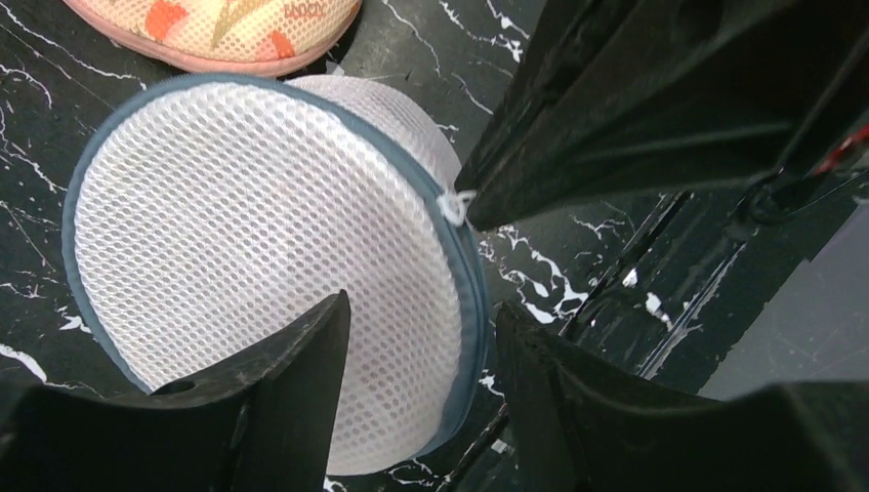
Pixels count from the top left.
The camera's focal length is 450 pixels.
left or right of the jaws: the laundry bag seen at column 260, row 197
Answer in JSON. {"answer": "left"}
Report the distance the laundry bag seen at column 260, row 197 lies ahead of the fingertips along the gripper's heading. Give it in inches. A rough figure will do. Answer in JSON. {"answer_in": 1}
